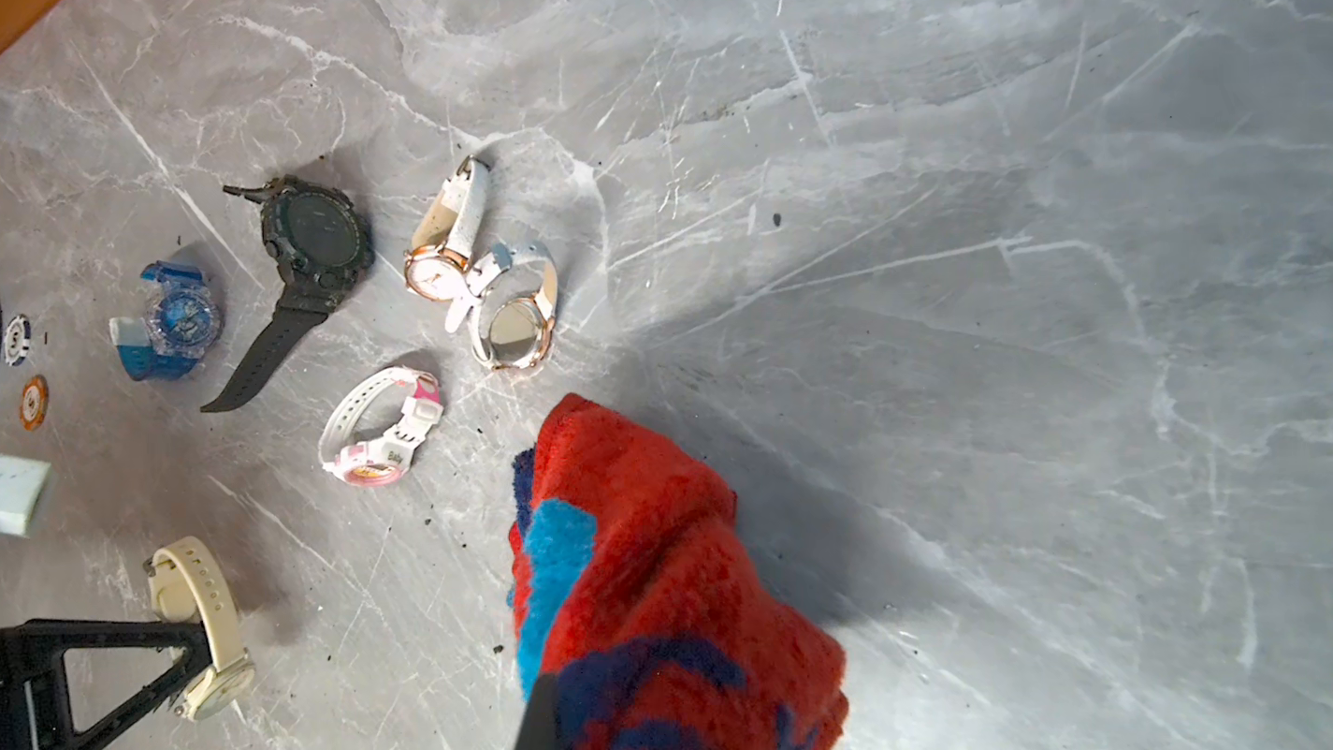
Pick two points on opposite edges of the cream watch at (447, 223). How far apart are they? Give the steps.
Actual size ≈ 6.3 cm
Endpoints: (431, 298), (460, 165)
Size in the image = √((460 − 431)² + (298 − 165)²) = 136 px
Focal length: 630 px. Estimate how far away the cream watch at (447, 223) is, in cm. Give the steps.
Distance = focal length × actual size / size in the image = 630 × 6.3 / 136 = 29.2 cm
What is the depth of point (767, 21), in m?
0.255
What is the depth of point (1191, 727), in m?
0.177
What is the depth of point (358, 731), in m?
0.317
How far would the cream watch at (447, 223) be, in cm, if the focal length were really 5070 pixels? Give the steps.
Distance = focal length × actual size / size in the image = 5070 × 6.3 / 136 = 234.9 cm
